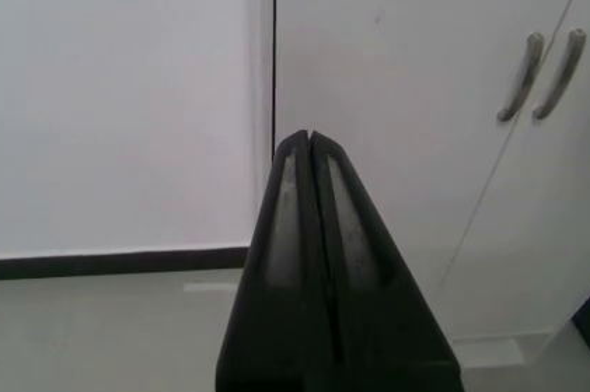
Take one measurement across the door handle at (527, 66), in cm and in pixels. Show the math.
Physical size ≈ 8.4 cm
Edges: (506, 120), (540, 35)
Size in the image = √((540 − 506)² + (120 − 35)²) = 92 px
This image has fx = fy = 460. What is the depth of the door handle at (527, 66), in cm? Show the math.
Depth = focal length × physical size / size in the image = 460 × 8.4 / 92 = 42.0 cm
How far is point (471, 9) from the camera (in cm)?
36.3
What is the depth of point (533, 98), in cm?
43.2
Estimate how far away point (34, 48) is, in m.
0.637
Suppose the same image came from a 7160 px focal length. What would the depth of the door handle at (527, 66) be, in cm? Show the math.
Depth = focal length × physical size / size in the image = 7160 × 8.4 / 92 = 653.7 cm
